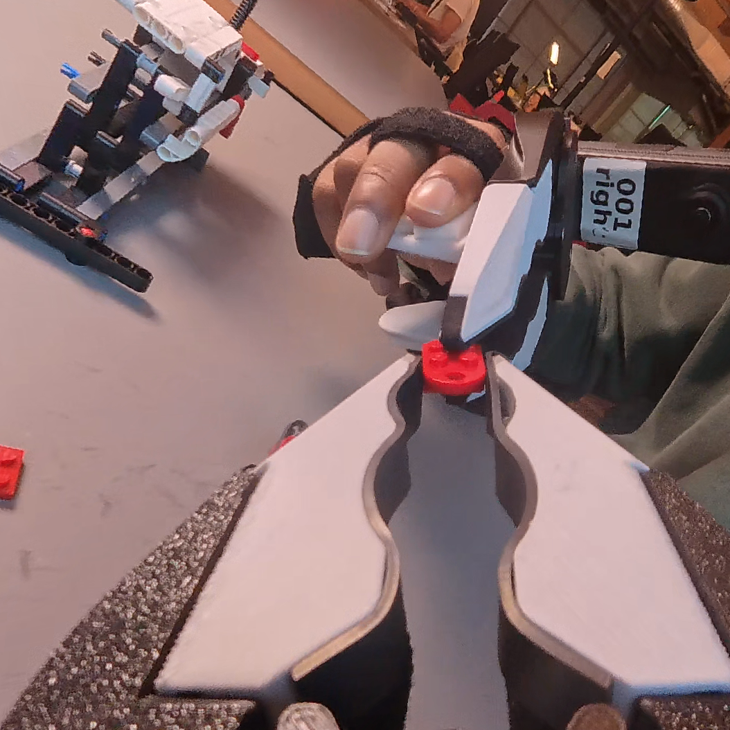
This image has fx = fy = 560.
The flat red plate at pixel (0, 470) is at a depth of 18 centimeters.
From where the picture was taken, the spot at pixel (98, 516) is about 19 centimeters away.
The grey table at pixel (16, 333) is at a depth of 22 centimeters.
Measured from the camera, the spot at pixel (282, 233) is 41 centimeters away.
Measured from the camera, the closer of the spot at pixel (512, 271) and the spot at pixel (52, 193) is the spot at pixel (512, 271).
